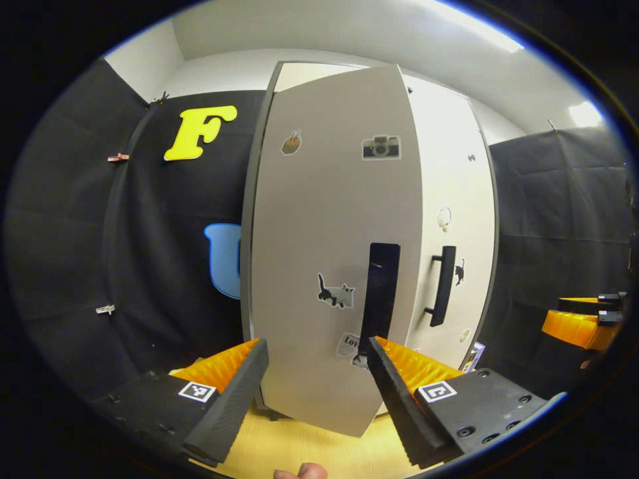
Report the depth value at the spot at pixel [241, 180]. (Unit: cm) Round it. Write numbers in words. Seventy-seven centimetres.
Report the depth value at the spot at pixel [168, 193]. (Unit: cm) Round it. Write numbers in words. Sixty-eight centimetres.
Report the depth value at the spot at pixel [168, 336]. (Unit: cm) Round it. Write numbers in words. Sixty-three centimetres.
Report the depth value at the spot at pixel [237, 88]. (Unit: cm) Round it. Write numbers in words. Seventy-five centimetres.
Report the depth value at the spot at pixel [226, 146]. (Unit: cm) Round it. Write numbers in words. Seventy-five centimetres.
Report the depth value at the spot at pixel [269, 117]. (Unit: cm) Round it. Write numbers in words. Thirty-four centimetres.
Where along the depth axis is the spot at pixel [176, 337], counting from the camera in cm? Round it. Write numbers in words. Sixty-four centimetres.
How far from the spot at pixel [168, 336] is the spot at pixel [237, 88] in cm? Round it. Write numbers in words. One hundred thirty-four centimetres.
